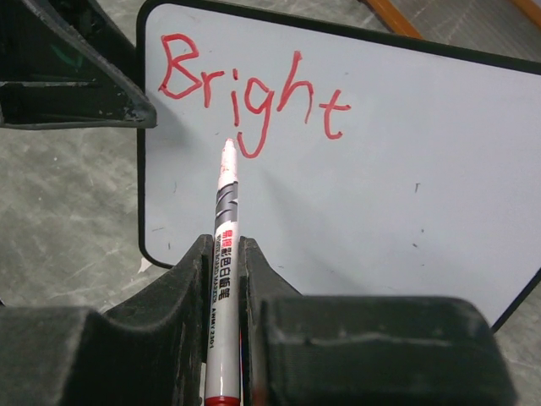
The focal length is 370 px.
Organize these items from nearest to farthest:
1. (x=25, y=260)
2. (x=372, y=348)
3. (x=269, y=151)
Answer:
1. (x=372, y=348)
2. (x=269, y=151)
3. (x=25, y=260)

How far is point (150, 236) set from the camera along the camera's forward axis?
0.296 metres

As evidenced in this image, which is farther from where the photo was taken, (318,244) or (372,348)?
(318,244)

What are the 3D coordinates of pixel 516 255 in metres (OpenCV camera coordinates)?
(0.168, 0.036, 0.264)

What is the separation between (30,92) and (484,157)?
261 mm

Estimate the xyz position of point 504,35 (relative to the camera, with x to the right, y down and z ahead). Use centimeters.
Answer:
(29.5, -21.2, 48.3)

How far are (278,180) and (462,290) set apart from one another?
0.164 meters

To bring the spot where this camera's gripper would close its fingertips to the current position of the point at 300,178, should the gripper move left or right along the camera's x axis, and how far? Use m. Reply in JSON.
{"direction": "right", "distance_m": 0.037}

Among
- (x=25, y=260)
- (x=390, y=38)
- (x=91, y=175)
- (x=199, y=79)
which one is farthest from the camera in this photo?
(x=91, y=175)

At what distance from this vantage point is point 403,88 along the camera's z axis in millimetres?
212

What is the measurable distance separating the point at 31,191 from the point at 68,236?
0.063 metres

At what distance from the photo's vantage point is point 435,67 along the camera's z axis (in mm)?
204

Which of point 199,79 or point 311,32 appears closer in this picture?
point 311,32

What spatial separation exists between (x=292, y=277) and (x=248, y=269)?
7.71 inches

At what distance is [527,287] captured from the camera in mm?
276

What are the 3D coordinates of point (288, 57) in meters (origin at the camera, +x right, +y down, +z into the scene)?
(0.010, -0.083, 0.209)

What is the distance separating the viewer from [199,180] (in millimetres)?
261

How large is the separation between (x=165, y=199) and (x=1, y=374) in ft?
0.823

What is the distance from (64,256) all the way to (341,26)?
0.979 ft

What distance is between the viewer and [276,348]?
33mm

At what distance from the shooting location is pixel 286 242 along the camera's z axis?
0.281 meters

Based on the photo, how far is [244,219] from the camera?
0.274 meters

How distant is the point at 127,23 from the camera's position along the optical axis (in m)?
0.432

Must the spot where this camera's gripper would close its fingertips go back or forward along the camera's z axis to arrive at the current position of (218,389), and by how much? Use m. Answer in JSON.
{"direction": "back", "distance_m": 0.045}

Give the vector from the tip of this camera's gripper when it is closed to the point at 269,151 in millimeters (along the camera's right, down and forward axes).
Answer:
(16, -52, 94)

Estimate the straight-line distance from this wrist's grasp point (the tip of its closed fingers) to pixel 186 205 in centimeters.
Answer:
13.5

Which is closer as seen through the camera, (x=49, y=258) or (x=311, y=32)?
(x=311, y=32)
